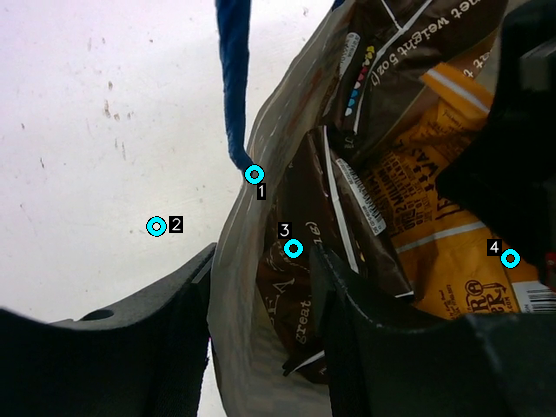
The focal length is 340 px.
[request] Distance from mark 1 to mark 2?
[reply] Roughly 290 mm.
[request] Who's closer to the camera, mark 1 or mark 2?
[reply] Mark 1.
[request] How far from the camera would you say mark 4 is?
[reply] Roughly 157 mm.
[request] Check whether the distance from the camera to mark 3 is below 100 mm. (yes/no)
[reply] No.
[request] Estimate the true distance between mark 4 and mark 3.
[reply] Roughly 107 mm.
